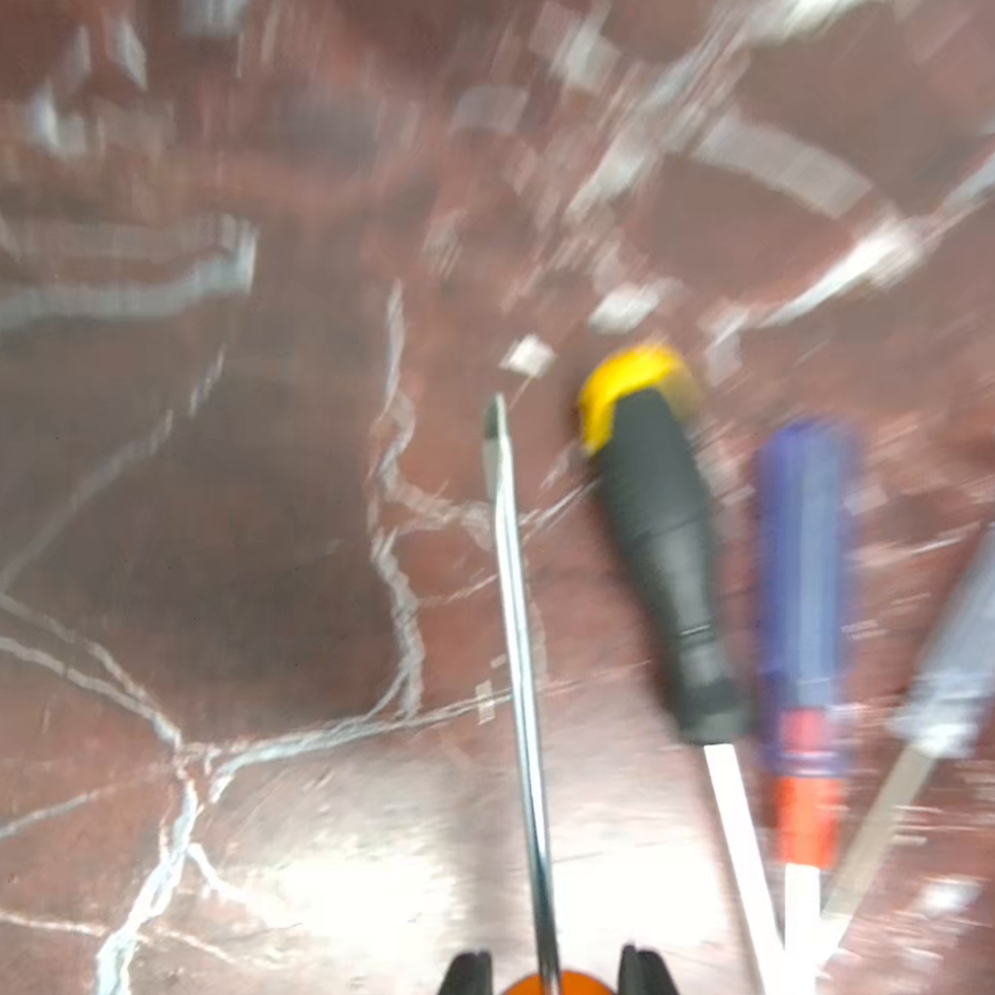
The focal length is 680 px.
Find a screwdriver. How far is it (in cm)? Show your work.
Pixel: (807, 457)
Opposite edges: (767, 752), (842, 753)
Span in the image = sqrt((842 - 767)^2 + (753 - 752)^2) = 75 px
Real span ≈ 1.9 cm
Distance from the camera = focal length * real span / span in the image = 680 * 1.9 / 75 = 17.2 cm
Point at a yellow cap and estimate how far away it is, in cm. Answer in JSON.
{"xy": [638, 369], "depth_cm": 14.7}
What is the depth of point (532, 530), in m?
0.167
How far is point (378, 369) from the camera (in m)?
0.158
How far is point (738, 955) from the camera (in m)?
0.185
